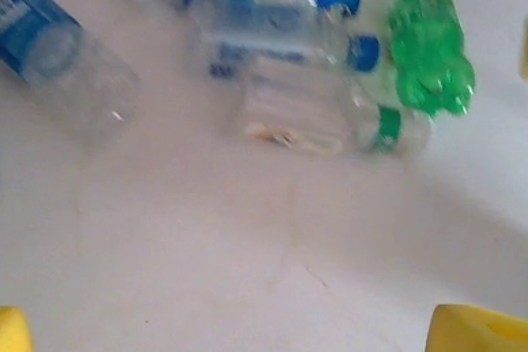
<question>To crop the green bottle seen at (x=434, y=71) out of this picture while leaving the Pocari Sweat bottle seen at (x=78, y=78) in, which edge, right or left, should the crop come from?
A: right B: left</question>
<answer>A</answer>
<question>Pulling a string tight with the green bottle seen at (x=434, y=71) as the anchor and the Pocari Sweat bottle seen at (x=78, y=78) as the far end, which way does it stretch in the image, left or right?
A: right B: left</question>
<answer>B</answer>
